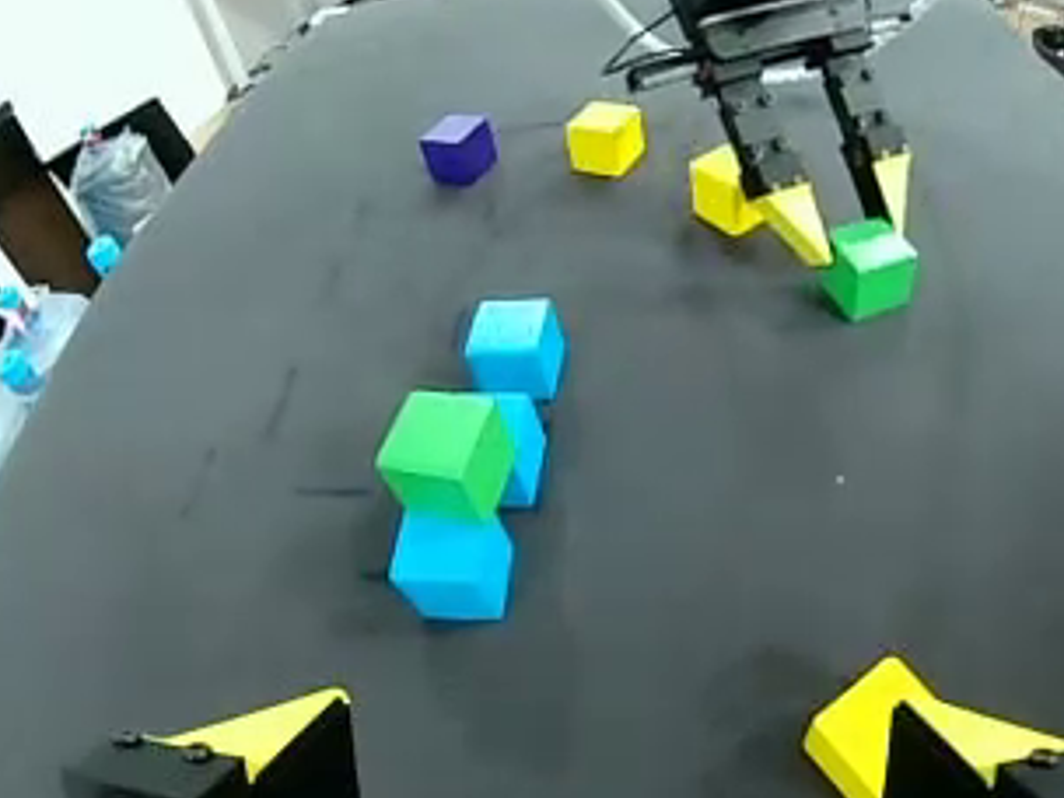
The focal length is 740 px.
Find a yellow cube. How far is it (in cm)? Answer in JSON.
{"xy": [603, 131], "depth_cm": 36.7}
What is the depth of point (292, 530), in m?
0.276
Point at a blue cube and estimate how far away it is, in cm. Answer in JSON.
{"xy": [449, 561], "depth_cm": 22.3}
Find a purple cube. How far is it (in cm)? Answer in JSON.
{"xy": [456, 148], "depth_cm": 38.5}
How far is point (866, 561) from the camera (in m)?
0.236
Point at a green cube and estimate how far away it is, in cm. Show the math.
Position in the image: (449, 453)
Edges: (436, 512), (454, 394)
Apparent size = √((454 - 436)² + (512 - 394)²) = 119 px
Physical size ≈ 3.6 cm
Distance = focal length × physical size / apparent size = 740 × 3.6 / 119 = 22.4 cm
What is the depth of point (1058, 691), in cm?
19.6
